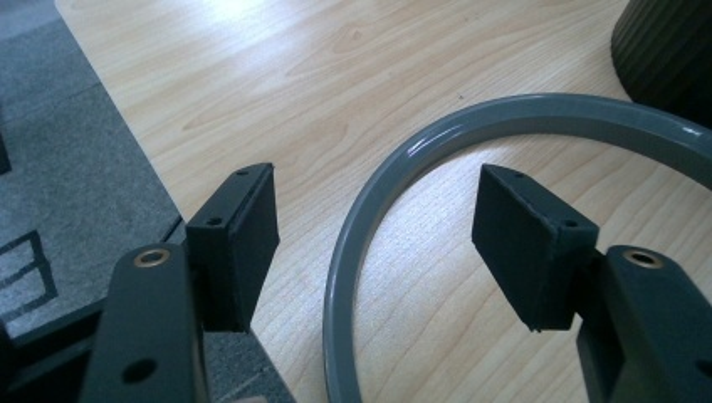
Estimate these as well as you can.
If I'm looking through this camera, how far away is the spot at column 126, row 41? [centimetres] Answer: Close to 26.8 cm.
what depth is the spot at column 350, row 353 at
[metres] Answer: Estimated at 0.152 m.
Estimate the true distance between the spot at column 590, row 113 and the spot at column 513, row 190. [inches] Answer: Somewhere around 6.2 in.
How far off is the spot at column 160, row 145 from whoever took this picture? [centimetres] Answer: Around 22.4 cm.
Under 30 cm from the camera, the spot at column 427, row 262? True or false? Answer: True
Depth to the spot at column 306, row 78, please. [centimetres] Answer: Roughly 24.8 cm.
